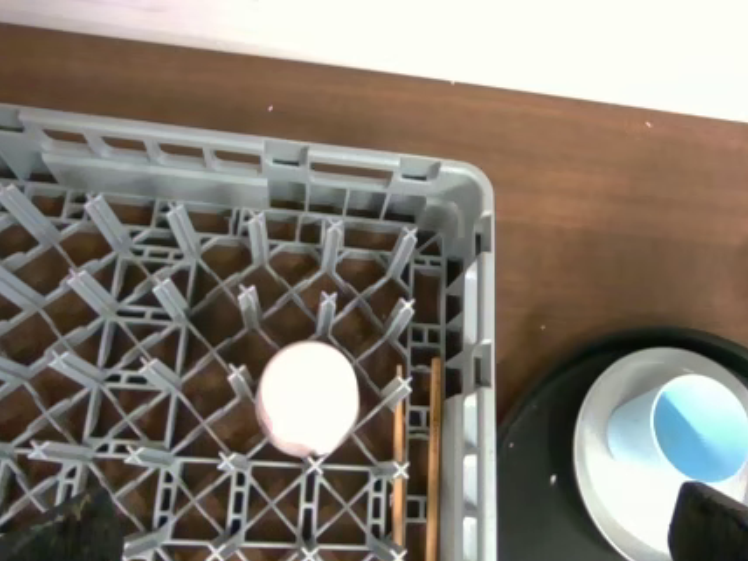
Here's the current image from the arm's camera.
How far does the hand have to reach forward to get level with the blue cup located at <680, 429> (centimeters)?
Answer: Still 28.1 centimeters.
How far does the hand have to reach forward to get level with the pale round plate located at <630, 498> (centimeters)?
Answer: Still 28.0 centimeters.
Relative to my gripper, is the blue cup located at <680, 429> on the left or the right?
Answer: Confirmed: right.
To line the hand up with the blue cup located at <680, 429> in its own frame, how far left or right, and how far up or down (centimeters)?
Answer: The alignment correction needed for the blue cup located at <680, 429> in the gripper frame is 21.6 centimeters to the right and 19.7 centimeters down.
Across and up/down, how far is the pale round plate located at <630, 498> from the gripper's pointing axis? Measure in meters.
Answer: Move 0.189 meters to the right and 0.267 meters down.
